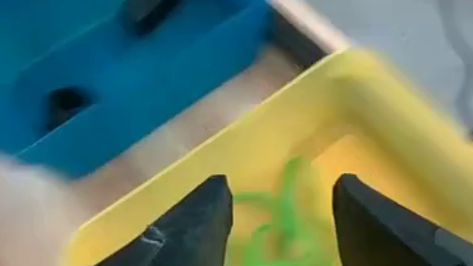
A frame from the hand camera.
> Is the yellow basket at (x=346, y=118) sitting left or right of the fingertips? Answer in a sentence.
To grasp the yellow basket, the jaws have to slide right.
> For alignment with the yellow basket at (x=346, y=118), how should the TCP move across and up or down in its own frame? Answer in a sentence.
The alignment correction needed for the yellow basket at (x=346, y=118) in the gripper's own frame is 51 millimetres right and 32 millimetres down.
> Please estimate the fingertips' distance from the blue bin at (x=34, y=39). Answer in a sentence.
The distance from the fingertips to the blue bin is 264 millimetres.
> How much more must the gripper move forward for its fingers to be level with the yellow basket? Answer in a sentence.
The forward distance from the fingertips along the gripper's pointing direction to the yellow basket is 149 millimetres.
